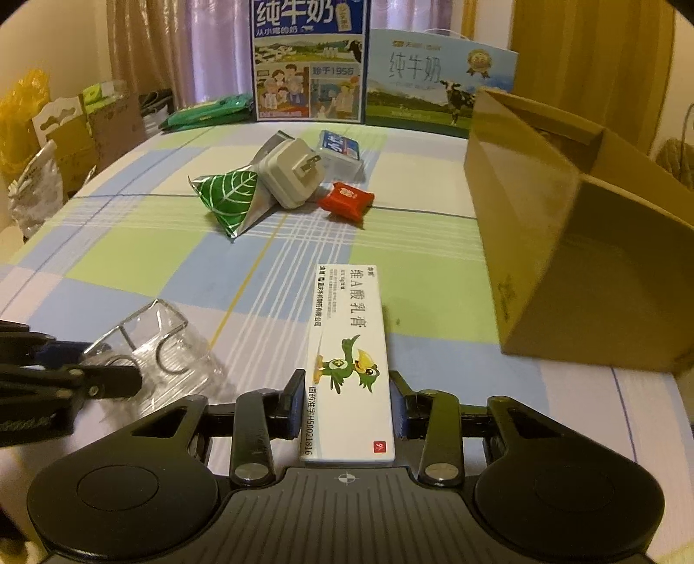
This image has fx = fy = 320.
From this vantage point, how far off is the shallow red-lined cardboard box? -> shallow red-lined cardboard box not visible
Is there a white ointment carton in this image? (Y/N) -> Y
Tell me: the point at [289, 249] or the point at [245, 366], which is nearer the camera? -> the point at [245, 366]
Give the pixel coordinates of an open cardboard box. -> [564, 243]
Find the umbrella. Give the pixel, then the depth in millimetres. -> no umbrella in view
